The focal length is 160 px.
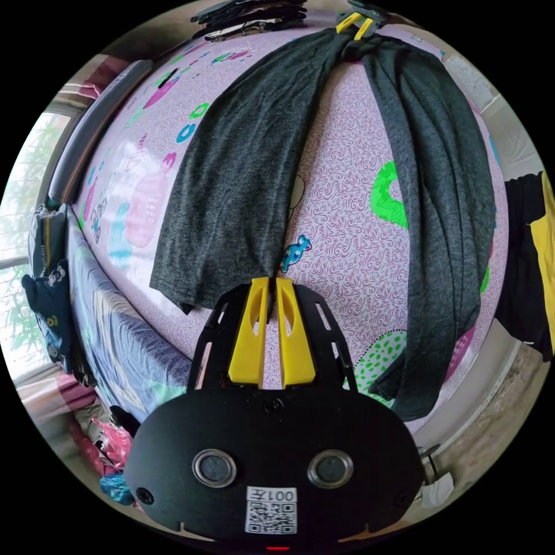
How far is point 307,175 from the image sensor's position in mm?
129

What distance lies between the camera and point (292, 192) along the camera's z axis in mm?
131

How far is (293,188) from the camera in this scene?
5.18 inches
